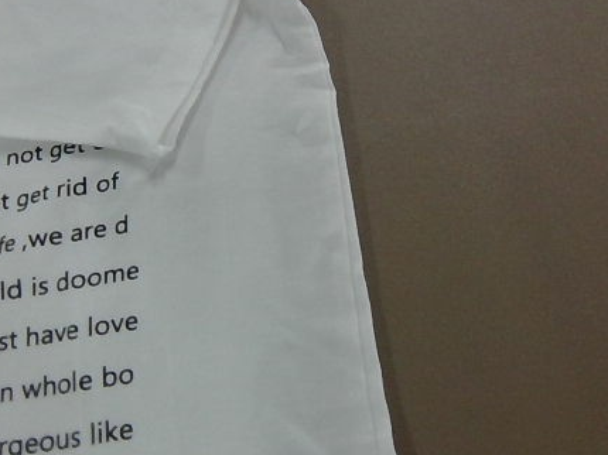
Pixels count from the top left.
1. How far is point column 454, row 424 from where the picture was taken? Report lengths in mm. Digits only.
268
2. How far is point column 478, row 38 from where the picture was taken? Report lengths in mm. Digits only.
307
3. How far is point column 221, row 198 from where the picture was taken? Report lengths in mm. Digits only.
302
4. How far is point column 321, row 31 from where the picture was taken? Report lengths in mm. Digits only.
323
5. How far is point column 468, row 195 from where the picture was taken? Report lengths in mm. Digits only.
289
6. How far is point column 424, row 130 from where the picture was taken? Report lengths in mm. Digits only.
300
